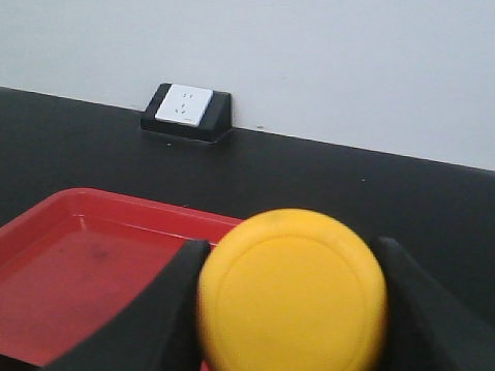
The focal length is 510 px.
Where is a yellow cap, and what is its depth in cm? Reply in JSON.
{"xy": [292, 292], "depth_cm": 9.3}
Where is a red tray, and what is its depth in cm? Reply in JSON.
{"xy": [52, 275], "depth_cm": 55.7}
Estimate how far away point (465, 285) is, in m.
0.591
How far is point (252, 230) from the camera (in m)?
0.103
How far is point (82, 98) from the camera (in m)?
1.086
